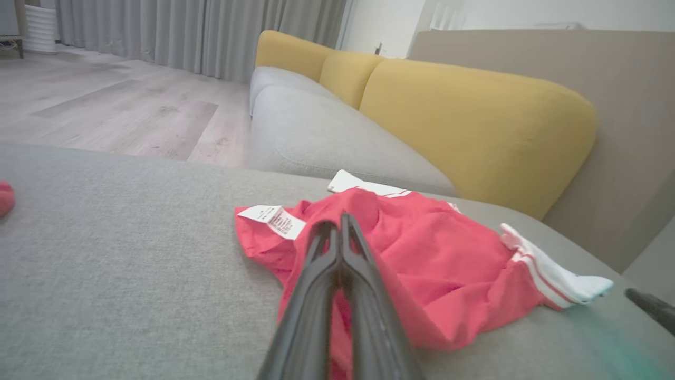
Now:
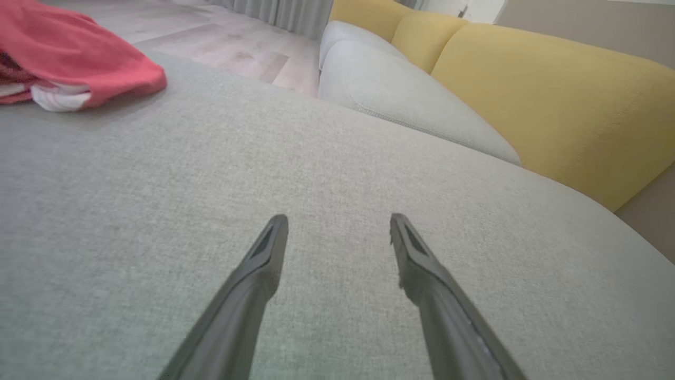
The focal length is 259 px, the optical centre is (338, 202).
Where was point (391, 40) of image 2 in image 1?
[318, 79]
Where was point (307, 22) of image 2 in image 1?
[234, 68]
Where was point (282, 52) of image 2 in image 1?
[211, 101]
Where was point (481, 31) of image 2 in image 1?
[396, 67]
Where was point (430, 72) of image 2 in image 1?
[358, 107]
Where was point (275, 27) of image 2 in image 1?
[202, 75]
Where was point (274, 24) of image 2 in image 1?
[200, 73]
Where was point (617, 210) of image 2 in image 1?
[543, 217]
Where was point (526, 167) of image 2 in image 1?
[459, 190]
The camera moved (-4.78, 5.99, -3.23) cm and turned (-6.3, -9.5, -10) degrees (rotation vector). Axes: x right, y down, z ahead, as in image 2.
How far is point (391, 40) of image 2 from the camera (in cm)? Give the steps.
Match in image 1: (318, 79)
Lens distortion: small
With the camera's turn undone = (318, 79) rotated by (6.3, 9.5, 10) degrees = (387, 43)
Shift in x = 387 − 391 = -4 px, too small to triangulate
Depth ≈ 241.7 cm
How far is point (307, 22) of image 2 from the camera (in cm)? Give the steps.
Match in image 1: (234, 68)
Lens distortion: small
With the camera's turn undone = (234, 68) rotated by (6.3, 9.5, 10) degrees = (303, 24)
Shift in x = 303 − 307 = -4 px, too small to triangulate
Depth ≈ 309.1 cm
